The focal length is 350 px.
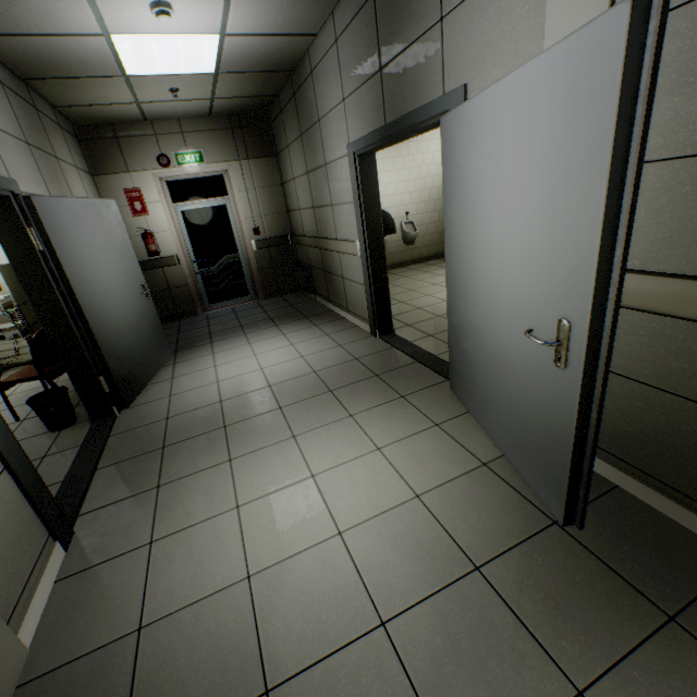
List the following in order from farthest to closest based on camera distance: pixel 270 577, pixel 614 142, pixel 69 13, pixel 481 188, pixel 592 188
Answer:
pixel 69 13 > pixel 481 188 > pixel 270 577 > pixel 592 188 > pixel 614 142

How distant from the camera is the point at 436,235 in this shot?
8453 mm

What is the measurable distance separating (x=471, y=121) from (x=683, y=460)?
6.49 ft

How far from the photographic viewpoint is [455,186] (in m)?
2.21

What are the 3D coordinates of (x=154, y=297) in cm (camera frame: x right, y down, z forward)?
(-364, -95, 652)

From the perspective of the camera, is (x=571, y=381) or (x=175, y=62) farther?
(x=175, y=62)

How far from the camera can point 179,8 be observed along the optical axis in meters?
2.87

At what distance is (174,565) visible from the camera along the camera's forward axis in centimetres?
187

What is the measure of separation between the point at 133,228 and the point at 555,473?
23.0ft

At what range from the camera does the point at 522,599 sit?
58.5 inches

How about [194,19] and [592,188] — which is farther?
[194,19]

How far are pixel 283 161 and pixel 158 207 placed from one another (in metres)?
2.34

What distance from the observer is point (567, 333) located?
4.66ft

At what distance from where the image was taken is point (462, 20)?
2.04 metres

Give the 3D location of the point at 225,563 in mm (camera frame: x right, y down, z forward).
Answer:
(-648, 1137, 1842)

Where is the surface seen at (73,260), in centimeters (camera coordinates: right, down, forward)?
(-250, -80, 317)

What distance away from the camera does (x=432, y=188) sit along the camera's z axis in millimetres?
8031

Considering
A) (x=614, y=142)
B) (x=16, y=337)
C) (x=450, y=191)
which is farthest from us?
(x=16, y=337)

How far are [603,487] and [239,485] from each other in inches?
87.0

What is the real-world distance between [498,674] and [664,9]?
2150 millimetres

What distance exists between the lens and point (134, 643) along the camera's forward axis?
1.55 m

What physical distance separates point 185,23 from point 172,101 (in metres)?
2.26

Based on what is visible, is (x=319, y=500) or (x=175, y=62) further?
(x=175, y=62)
